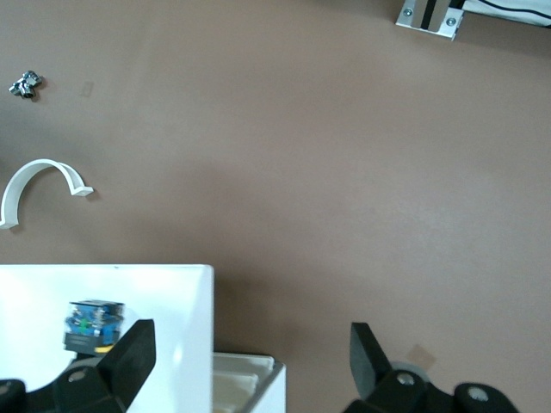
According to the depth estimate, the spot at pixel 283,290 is 18.9 inches from the camera.
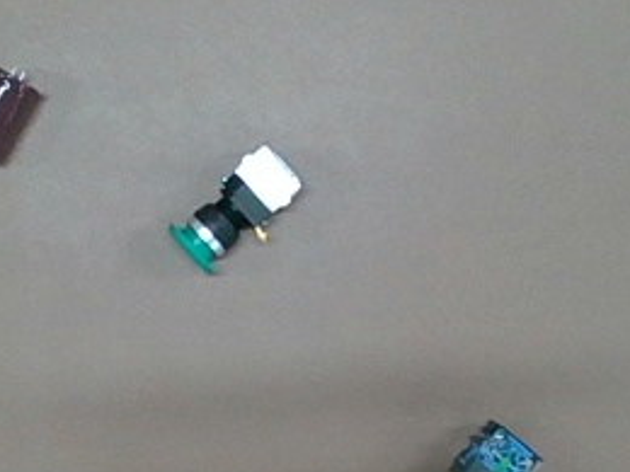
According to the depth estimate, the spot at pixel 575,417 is 23.1 inches from the camera.
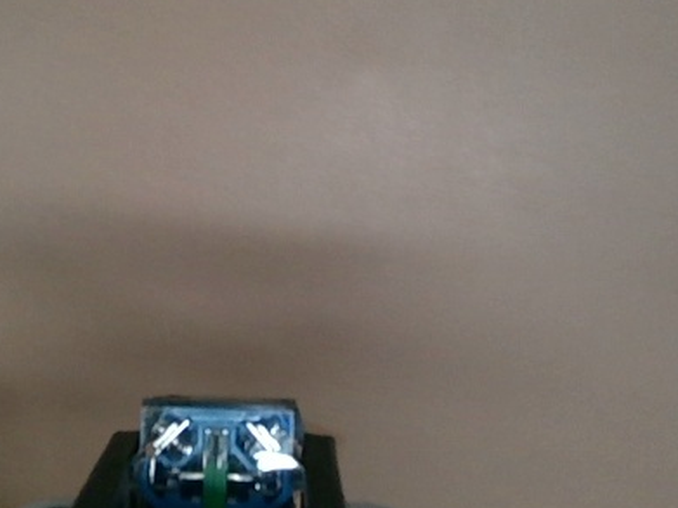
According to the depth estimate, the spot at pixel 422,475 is 18.6 inches from the camera.
